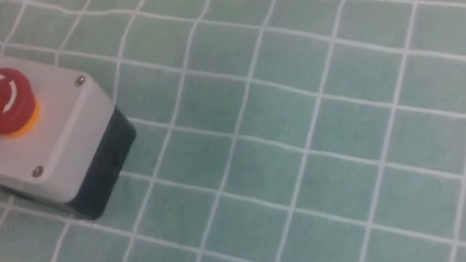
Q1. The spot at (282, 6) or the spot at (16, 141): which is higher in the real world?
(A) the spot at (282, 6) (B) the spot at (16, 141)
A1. (B)

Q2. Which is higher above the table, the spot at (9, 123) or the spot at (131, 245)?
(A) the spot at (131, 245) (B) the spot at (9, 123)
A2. (B)

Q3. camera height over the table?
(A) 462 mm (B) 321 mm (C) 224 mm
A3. (B)

